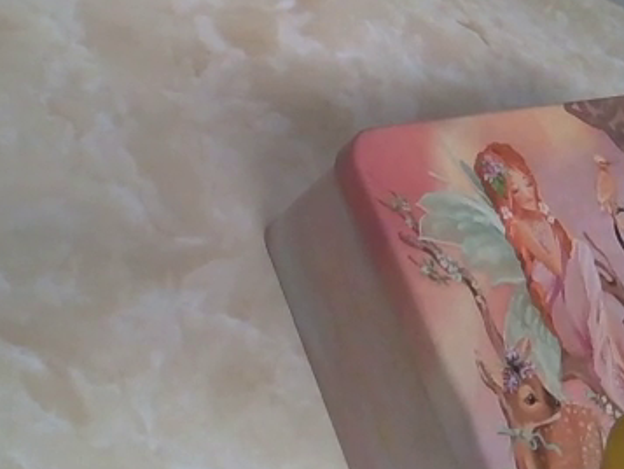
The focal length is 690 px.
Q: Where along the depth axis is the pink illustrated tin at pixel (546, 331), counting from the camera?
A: About 26.6 cm from the camera.
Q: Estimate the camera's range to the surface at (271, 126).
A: The surface at (271, 126) sits about 35.4 cm away.
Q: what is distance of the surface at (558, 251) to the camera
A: Approximately 28.8 cm.
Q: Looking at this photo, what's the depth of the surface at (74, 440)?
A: Roughly 25.0 cm from the viewpoint.
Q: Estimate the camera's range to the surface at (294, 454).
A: It's 29.0 cm away.
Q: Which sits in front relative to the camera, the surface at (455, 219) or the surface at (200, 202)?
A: Closer: the surface at (455, 219)
